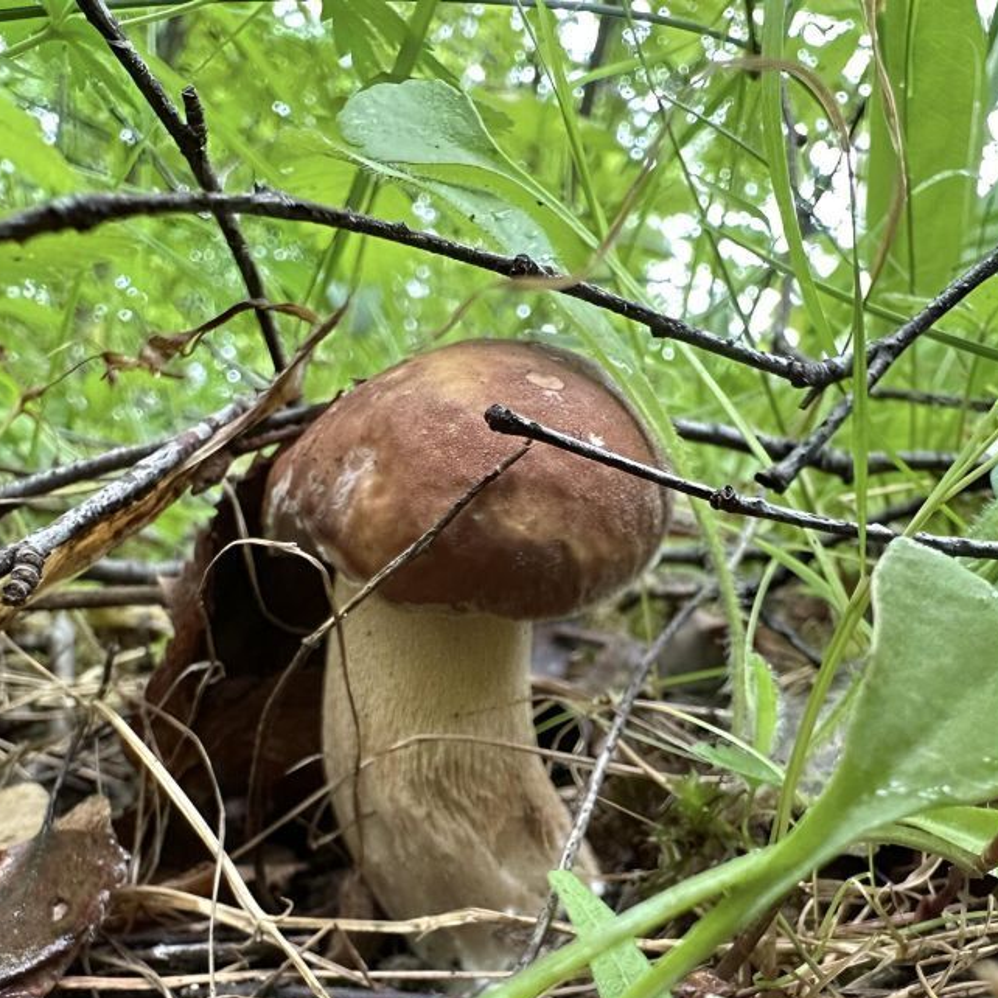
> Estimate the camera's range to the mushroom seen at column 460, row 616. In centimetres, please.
approx. 21 cm
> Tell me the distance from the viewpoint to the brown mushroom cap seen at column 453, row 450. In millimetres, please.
approx. 192 mm
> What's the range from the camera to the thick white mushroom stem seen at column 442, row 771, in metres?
approx. 0.23 m
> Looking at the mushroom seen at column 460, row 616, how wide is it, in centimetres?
approx. 6 cm
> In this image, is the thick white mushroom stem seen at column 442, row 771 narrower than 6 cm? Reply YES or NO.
YES
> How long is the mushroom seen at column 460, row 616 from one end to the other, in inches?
approx. 4 in
